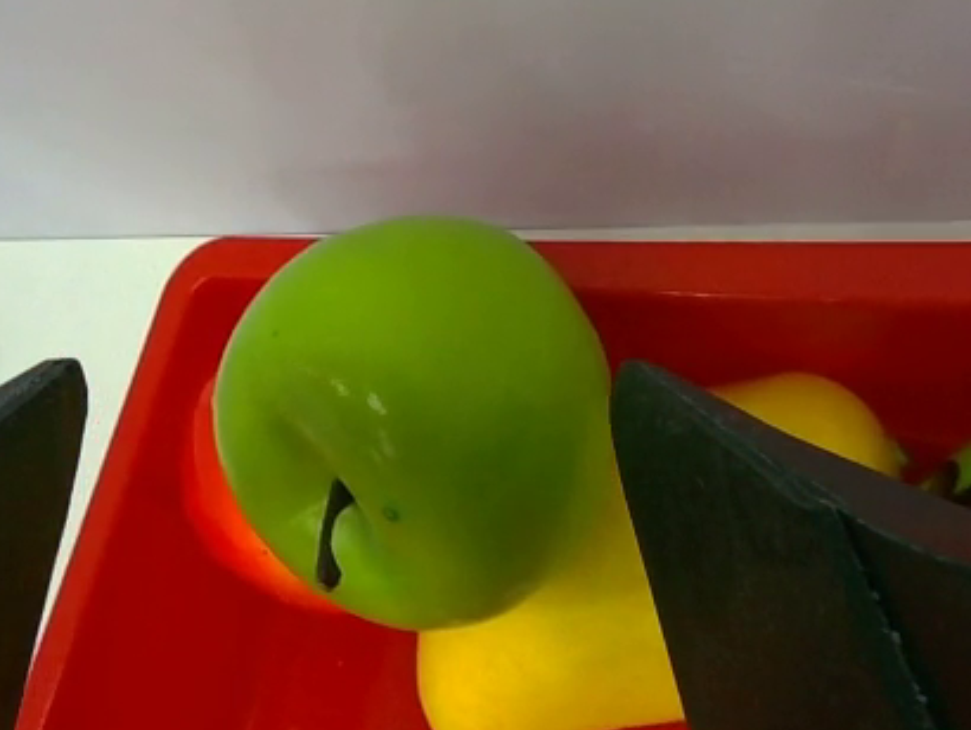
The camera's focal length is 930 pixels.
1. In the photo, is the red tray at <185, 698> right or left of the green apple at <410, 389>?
left
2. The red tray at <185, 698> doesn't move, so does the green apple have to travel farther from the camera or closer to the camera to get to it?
farther
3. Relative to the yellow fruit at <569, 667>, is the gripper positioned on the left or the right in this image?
left
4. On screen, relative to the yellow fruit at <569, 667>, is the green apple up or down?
up
